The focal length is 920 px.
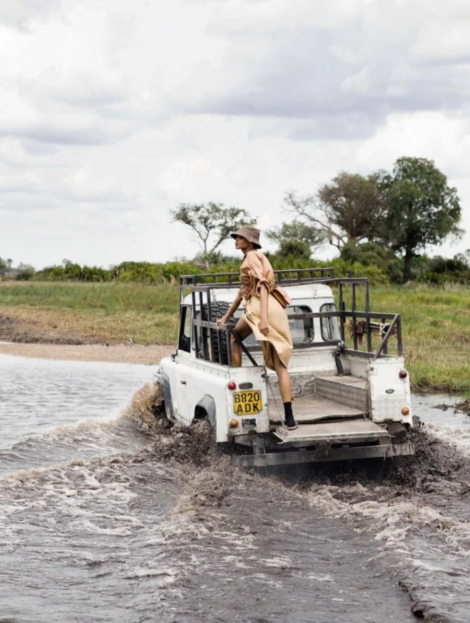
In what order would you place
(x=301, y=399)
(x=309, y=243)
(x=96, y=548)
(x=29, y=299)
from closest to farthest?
(x=96, y=548)
(x=301, y=399)
(x=29, y=299)
(x=309, y=243)

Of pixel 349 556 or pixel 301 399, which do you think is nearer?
pixel 349 556

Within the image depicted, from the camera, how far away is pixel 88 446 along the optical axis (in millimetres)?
11117

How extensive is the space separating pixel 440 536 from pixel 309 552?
3.28 feet

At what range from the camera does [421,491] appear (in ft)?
26.5

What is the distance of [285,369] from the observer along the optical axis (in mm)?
8617

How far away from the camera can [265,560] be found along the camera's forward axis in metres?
6.20

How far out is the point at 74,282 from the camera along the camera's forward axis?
169 ft

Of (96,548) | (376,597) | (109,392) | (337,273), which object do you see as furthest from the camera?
(337,273)

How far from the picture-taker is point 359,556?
245 inches

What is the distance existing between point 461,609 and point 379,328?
4764 mm

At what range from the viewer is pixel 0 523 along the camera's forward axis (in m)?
7.40

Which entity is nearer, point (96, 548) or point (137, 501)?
point (96, 548)

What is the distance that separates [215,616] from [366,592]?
0.96m

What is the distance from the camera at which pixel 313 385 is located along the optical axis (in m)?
10.0

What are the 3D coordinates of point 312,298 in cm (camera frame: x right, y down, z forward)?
(89, -15, 1064)

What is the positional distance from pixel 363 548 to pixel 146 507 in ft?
7.43

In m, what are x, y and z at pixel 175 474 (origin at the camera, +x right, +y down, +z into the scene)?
(-0.59, 1.63, 9.22)

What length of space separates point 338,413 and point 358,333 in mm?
2151

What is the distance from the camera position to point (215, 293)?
1041 centimetres

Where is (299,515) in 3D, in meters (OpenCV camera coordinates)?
(0.51, 1.62, 7.36)

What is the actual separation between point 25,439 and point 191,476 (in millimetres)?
3311
